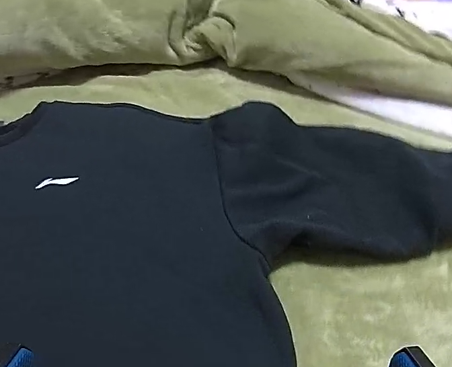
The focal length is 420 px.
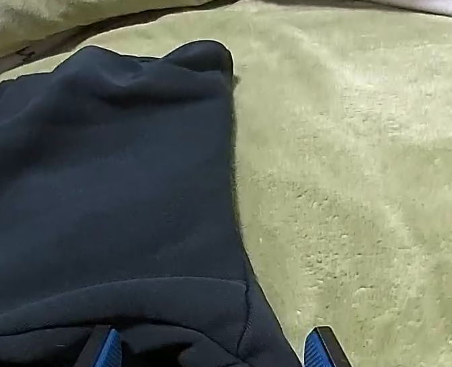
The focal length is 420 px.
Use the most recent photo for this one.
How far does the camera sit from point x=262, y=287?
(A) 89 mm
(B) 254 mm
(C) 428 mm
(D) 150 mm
(D)
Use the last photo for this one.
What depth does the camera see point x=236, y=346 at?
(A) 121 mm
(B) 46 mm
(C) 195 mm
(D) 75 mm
(A)
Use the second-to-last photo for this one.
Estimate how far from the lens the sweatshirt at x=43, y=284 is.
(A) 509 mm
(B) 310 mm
(B)
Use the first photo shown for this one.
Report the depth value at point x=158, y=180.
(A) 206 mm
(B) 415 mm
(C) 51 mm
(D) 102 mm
(B)
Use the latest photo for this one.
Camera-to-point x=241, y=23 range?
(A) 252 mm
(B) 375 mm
(B)
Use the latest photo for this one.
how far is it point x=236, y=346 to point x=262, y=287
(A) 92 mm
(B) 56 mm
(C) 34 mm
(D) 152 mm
(C)
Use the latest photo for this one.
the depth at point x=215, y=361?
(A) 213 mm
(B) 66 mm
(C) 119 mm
(C)
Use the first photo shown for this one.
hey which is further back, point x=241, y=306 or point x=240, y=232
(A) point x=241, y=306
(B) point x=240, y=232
(B)
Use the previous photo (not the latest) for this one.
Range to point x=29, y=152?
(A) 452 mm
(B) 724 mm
(A)
